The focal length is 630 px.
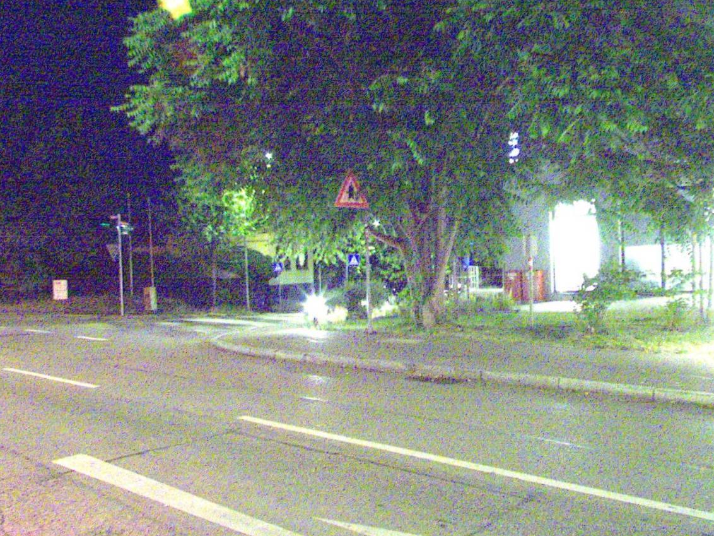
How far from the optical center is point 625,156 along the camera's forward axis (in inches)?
468

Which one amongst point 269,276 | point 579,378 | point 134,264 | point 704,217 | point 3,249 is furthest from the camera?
point 134,264

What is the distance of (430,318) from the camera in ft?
42.0

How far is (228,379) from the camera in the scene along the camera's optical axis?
898 centimetres

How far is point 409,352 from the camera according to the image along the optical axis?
1003 cm

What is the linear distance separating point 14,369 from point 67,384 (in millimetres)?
2170

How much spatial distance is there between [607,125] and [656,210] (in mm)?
3343

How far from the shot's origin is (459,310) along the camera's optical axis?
17.1 m

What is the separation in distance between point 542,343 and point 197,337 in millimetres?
9612

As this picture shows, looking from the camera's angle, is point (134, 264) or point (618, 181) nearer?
point (618, 181)

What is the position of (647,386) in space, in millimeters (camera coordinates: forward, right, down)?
(6901, 3250, 1286)

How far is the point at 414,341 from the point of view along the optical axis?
11.3 metres

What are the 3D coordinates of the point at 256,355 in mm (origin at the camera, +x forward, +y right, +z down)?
(11417, -1804, 1536)

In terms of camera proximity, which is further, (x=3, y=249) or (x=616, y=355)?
(x=3, y=249)

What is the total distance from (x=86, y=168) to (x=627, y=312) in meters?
27.1

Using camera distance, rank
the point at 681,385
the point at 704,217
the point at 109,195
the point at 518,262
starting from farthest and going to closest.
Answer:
1. the point at 109,195
2. the point at 518,262
3. the point at 704,217
4. the point at 681,385

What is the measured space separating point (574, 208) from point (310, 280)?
38.2 meters

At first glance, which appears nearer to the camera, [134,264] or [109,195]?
[109,195]

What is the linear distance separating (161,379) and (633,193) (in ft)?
31.6

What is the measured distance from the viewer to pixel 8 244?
1103 inches

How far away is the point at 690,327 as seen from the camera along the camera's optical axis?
11.3 meters

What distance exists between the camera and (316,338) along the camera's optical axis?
12.4 m

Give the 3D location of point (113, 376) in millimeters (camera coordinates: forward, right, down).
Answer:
(9330, -3546, 1547)
